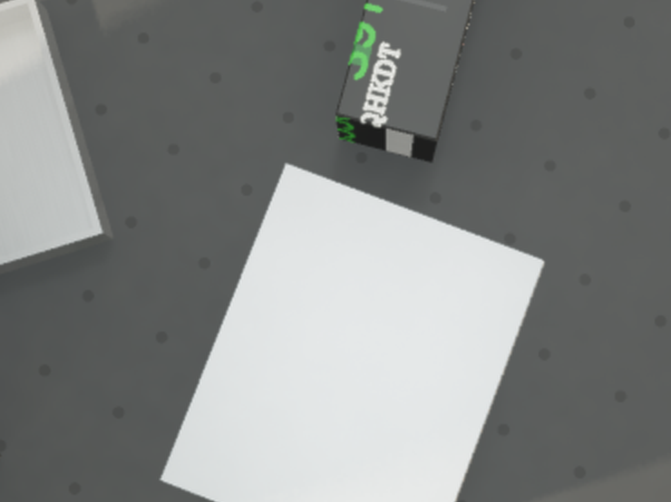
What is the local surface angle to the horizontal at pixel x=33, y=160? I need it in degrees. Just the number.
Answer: 0
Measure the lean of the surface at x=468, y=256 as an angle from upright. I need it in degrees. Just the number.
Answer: 90
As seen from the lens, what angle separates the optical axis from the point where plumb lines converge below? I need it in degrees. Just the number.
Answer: 9
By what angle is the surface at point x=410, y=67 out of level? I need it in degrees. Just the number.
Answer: 0
